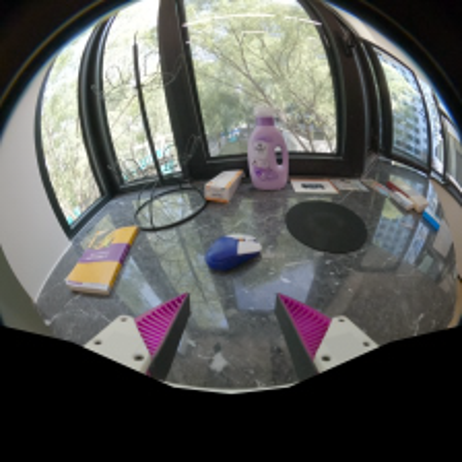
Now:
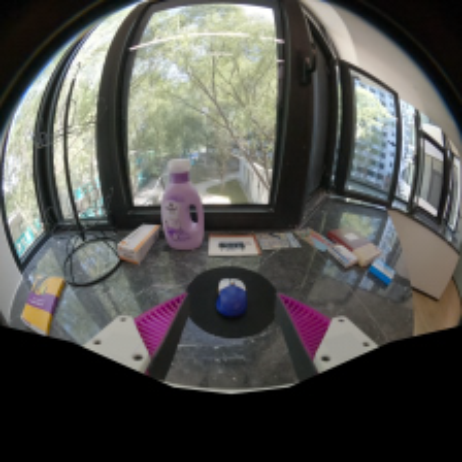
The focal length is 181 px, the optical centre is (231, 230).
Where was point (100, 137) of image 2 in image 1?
[172, 95]
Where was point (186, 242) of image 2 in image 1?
[273, 181]
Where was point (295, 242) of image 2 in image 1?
[364, 187]
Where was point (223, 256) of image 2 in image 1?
[309, 193]
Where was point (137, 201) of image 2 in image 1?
[211, 153]
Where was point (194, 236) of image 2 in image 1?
[281, 176]
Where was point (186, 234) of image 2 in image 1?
[274, 173]
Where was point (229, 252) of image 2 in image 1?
[313, 190]
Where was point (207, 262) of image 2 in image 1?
[296, 198]
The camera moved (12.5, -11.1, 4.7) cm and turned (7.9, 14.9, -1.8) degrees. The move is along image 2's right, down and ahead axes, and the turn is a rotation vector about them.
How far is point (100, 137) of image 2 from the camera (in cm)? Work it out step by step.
In image 1: (172, 95)
Lens distortion: too large to triangulate
Depth ≈ 41.8 cm
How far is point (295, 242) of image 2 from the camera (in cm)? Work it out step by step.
In image 1: (364, 187)
Lens distortion: too large to triangulate
Depth ≈ 61.9 cm
